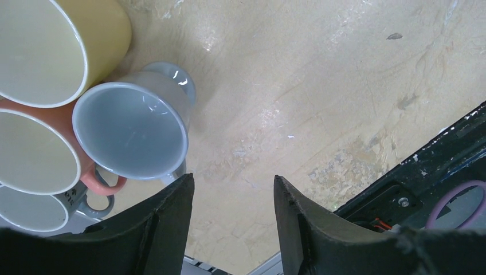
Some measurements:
Q: Which direction, left or right in the image, do you nudge the yellow mug seen at (x=43, y=78) to move it farther from the pale grey footed cup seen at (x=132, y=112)?
A: left
Q: If the yellow mug seen at (x=43, y=78) were pushed sideways until it fit snugly against the pale grey footed cup, which way would it travel in the photo, left or right?
A: right
Q: If the camera rolled a half turn around its lens axis, which side of the image would the pink mug seen at (x=46, y=162) be on, right or left?
A: right
Q: Picture a shutter sliding down over the image from the top. Which gets covered first: the pink mug seen at (x=46, y=162) or the pale grey footed cup?
A: the pale grey footed cup
Q: Scanning the photo bottom row first and moving up, which gets encountered later, the yellow mug seen at (x=43, y=78) or the pink mug seen at (x=46, y=162)?
A: the yellow mug
